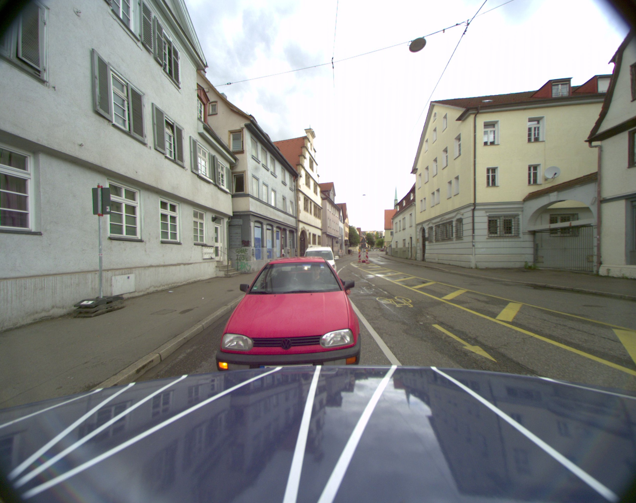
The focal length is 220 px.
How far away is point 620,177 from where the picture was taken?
9.81 m

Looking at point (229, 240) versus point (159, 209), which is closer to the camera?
point (159, 209)

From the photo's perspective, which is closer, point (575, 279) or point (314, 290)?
point (314, 290)

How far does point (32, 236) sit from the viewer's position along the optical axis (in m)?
4.55

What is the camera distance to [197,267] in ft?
33.7

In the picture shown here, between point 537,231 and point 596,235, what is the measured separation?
141 inches

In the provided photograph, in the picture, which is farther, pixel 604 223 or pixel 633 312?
pixel 604 223

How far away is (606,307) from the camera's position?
20.6ft

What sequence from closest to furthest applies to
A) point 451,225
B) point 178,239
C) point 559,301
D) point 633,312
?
point 633,312, point 559,301, point 178,239, point 451,225

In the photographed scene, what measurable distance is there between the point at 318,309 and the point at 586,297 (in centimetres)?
1013

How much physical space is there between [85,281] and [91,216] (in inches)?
62.3

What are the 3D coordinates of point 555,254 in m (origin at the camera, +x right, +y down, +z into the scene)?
(15.81, 0.01, 14.93)

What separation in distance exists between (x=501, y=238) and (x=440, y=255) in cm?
570

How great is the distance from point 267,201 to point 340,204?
38511 mm

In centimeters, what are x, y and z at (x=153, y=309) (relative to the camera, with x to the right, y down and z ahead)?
(-459, 152, 618)

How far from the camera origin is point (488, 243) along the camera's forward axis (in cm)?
1544

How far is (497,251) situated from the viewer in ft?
50.4

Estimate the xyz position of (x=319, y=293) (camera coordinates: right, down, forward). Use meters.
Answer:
(0.00, 0.75, 4.20)

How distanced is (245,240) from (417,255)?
830 inches

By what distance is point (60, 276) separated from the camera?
498 cm

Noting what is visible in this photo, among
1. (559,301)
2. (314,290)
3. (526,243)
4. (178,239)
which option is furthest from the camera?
(526,243)

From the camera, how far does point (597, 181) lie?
34.9ft

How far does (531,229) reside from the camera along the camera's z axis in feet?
47.8
